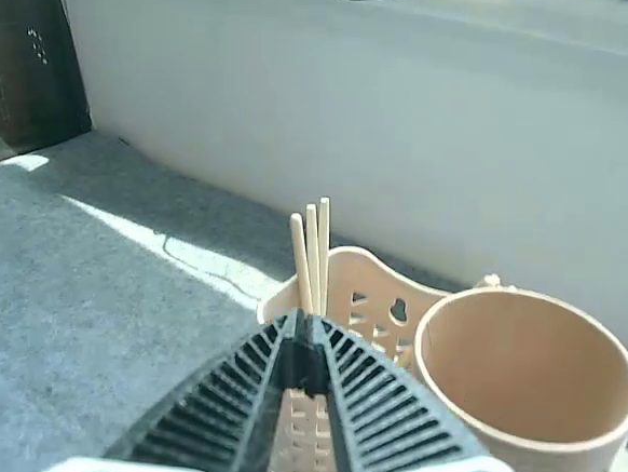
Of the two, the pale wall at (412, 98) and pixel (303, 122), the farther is pixel (303, 122).
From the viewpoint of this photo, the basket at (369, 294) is 10.2 inches away.
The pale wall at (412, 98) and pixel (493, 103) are 2.7 inches apart.
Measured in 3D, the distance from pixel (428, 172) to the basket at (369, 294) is 8.3 inches.
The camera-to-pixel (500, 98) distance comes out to 14.5 inches.
